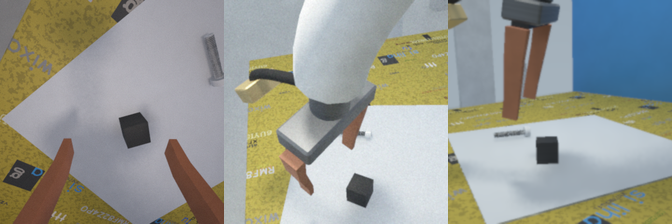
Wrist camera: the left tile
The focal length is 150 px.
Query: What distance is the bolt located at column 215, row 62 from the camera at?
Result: ~21 cm
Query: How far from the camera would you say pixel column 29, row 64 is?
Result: ~20 cm
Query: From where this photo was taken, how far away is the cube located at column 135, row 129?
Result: ~21 cm
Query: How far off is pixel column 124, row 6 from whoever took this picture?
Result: ~19 cm
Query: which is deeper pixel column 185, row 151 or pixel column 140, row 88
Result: Pixel column 185, row 151
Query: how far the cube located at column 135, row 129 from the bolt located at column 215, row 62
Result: ~15 cm
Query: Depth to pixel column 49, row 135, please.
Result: ~24 cm
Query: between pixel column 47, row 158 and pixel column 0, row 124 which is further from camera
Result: Pixel column 47, row 158
